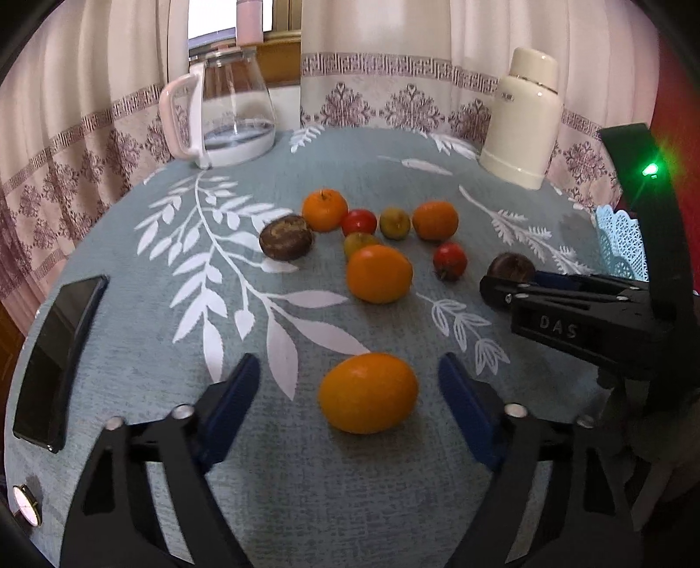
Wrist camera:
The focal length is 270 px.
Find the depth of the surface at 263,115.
14in from the camera.
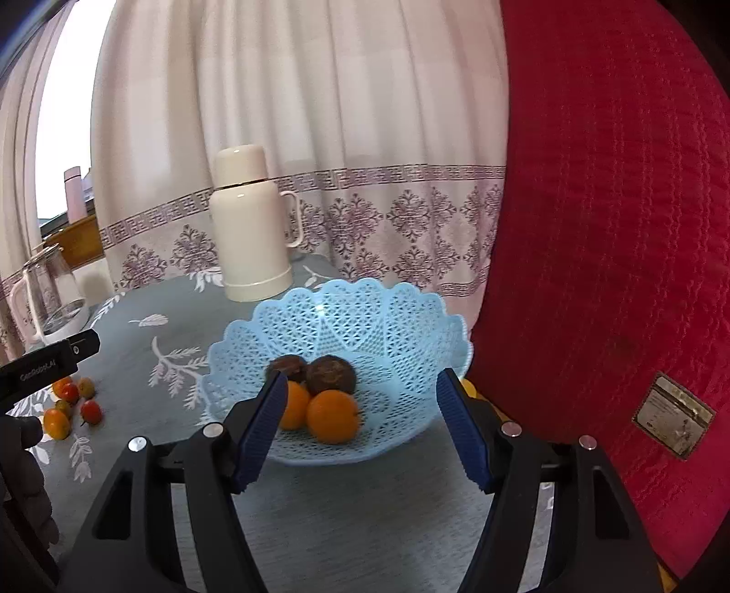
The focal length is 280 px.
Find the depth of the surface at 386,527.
5in from the camera.
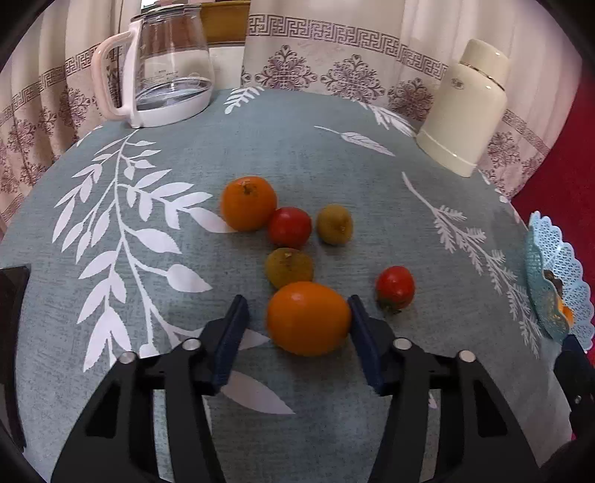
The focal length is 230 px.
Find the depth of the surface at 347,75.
16in from the camera.
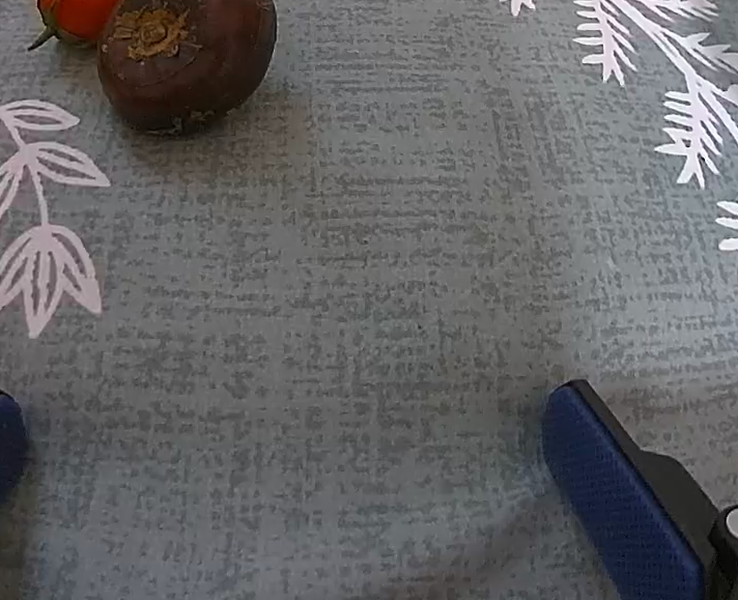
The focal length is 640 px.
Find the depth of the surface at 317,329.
5in from the camera.
